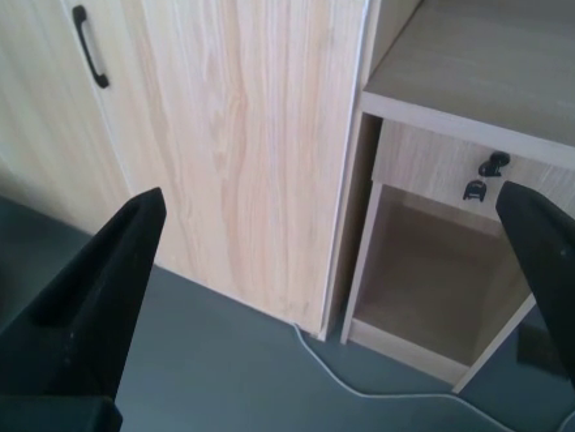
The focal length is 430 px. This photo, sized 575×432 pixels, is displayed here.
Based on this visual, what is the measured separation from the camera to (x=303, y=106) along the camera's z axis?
1.873 feet

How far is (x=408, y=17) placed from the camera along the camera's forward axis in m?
0.629

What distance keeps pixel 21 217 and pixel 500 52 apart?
1446 millimetres

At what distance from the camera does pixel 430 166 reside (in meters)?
0.561

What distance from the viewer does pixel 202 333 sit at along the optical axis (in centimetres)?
108.9

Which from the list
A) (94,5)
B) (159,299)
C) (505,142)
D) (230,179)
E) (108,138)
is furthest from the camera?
(159,299)

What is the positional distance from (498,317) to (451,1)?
0.561 meters

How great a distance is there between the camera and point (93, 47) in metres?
0.685

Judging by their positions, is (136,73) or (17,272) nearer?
(136,73)

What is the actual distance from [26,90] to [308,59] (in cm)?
67.7

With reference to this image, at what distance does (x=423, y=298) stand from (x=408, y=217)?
233 mm

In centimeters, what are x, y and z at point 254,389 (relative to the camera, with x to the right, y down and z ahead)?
(-7.6, 40.5, 99.4)

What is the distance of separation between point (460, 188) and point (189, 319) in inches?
31.37

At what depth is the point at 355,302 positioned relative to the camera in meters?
0.901

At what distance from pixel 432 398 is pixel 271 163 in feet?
2.256

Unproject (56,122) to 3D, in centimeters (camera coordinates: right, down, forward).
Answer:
(-49.5, -20.1, 91.2)

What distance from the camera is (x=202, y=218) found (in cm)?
89.6

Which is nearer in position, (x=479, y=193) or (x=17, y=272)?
(x=479, y=193)

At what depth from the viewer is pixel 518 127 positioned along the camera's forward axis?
469 millimetres

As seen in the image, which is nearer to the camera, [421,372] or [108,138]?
[108,138]

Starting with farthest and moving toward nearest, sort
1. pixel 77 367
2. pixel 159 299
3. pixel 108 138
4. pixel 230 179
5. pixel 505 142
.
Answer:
pixel 159 299, pixel 108 138, pixel 230 179, pixel 505 142, pixel 77 367

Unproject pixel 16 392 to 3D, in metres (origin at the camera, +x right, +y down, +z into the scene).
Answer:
(-0.044, 0.029, 0.069)

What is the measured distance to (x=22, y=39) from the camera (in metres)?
0.765
